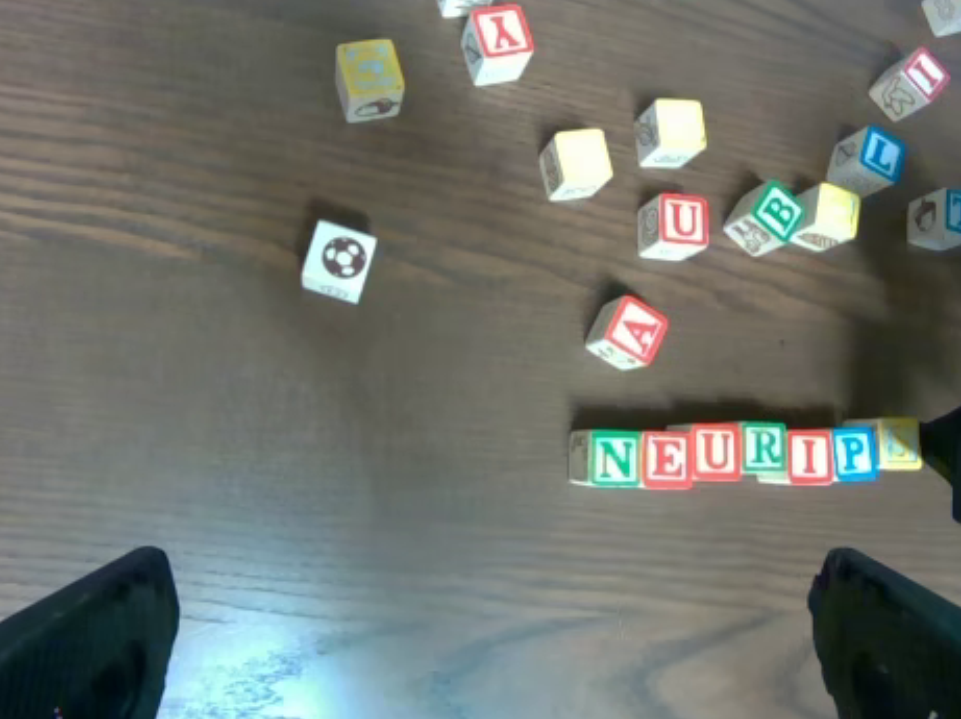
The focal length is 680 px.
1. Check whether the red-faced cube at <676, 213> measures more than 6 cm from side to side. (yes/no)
no
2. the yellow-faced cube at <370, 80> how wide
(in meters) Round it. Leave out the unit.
0.03
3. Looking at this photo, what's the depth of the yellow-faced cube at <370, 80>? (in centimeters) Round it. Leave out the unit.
35
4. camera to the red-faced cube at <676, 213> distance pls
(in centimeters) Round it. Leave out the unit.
39
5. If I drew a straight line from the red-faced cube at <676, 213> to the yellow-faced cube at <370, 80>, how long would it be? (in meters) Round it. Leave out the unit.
0.18
